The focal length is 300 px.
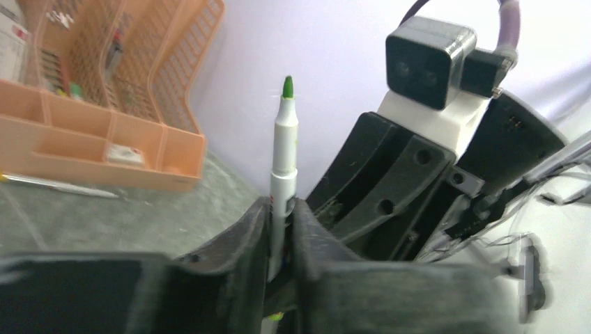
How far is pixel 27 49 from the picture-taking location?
424 mm

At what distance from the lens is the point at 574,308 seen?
3.402 feet

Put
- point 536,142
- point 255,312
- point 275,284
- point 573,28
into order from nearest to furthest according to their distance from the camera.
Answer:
point 255,312, point 275,284, point 536,142, point 573,28

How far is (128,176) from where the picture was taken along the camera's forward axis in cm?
45.1

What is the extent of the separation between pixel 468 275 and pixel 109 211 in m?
0.473

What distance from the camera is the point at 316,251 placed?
0.266ft

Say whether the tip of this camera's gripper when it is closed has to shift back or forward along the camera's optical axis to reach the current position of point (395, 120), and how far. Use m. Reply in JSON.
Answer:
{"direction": "forward", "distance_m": 0.026}

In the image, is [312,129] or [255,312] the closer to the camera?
[255,312]

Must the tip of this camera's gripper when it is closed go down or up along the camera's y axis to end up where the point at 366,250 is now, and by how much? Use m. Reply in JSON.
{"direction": "down", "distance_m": 0.029}

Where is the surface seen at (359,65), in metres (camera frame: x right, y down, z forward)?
(0.142, -0.227, 0.655)

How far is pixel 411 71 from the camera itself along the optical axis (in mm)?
162

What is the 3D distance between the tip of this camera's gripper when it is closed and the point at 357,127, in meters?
0.066

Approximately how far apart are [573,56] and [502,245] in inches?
18.89

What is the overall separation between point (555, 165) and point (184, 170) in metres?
0.790

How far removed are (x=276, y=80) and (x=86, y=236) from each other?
1.579 ft

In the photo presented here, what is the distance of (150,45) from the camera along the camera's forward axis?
63.1 centimetres

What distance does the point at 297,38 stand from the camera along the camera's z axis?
64.9 centimetres

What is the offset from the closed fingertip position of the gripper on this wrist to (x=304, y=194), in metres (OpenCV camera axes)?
(0.031, 0.050, 0.644)

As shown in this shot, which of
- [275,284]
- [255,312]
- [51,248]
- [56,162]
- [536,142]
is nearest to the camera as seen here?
[255,312]

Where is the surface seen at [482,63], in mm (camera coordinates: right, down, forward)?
(92, -52, 146)

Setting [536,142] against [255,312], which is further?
[536,142]

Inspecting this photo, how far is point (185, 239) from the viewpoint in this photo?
47.7 cm

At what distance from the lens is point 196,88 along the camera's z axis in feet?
2.354

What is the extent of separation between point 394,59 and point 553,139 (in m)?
0.117

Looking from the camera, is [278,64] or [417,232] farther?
[278,64]

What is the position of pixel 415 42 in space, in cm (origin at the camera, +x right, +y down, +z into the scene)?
(6.1, -6.4, 15.1)

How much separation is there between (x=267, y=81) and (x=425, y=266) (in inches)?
27.37
